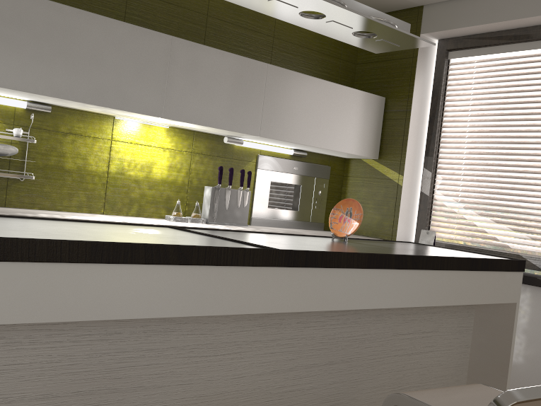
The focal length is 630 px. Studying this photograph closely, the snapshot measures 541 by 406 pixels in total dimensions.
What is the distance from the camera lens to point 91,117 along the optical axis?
339cm

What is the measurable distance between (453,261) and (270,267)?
3.06 ft

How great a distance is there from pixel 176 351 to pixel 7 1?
5.87 ft

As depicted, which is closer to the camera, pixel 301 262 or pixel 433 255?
pixel 301 262

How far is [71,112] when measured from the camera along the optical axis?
3.32 metres

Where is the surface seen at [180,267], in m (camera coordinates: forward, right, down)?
(1.69, -0.24, 0.17)

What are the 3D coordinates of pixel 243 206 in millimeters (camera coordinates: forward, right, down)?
(3887, -166, 20)

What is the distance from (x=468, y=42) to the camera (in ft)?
13.4

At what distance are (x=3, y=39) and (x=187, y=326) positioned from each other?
163 cm

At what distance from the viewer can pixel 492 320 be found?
2904 mm

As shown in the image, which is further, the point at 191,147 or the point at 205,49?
the point at 191,147

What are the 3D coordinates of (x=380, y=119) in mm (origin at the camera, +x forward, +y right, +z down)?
(4341, 765, -576)

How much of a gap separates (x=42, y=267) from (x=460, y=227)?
3.14 metres

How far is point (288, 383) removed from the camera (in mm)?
2253

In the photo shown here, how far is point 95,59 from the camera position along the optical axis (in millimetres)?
3032

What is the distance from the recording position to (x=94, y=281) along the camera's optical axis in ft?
5.05

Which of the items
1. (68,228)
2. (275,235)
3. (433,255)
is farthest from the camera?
(275,235)

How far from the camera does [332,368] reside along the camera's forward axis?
239cm

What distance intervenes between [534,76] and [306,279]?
39.2ft

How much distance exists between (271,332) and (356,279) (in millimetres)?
352

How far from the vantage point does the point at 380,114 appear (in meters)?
4.33

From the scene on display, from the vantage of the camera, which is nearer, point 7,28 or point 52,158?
point 7,28

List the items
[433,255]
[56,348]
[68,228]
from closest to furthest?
[56,348], [68,228], [433,255]
